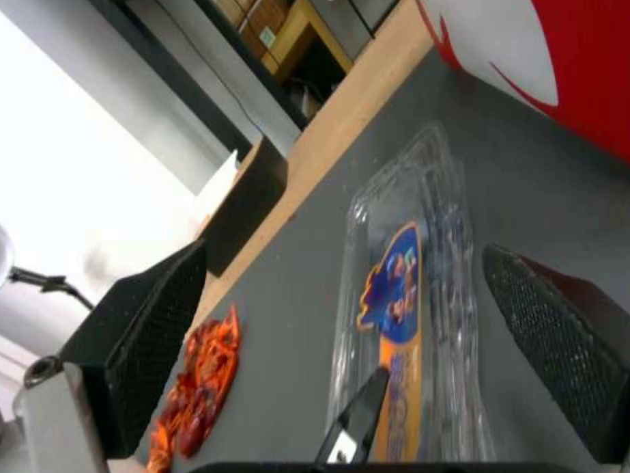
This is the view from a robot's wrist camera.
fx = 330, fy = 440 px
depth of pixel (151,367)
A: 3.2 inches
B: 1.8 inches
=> A
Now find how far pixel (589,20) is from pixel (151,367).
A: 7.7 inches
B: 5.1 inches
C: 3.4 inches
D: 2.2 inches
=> A
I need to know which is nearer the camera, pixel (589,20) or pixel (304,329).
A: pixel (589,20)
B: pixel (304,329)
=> A
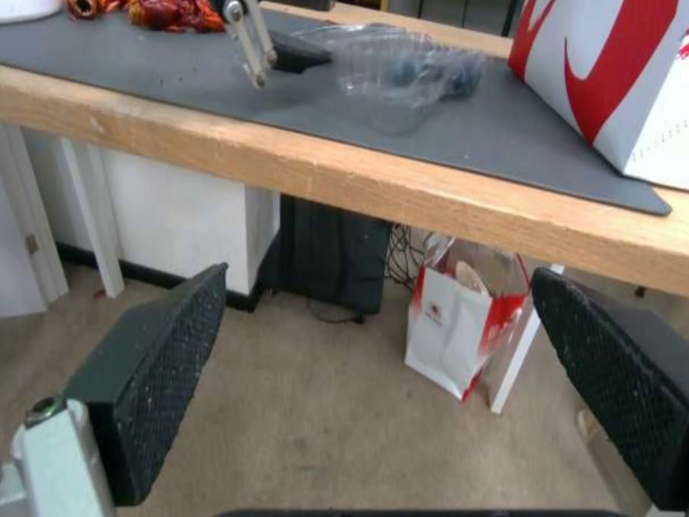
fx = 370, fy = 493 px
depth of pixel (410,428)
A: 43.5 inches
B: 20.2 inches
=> A
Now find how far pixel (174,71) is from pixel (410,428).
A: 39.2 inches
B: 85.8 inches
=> A
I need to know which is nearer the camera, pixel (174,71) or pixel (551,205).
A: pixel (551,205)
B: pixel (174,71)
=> A
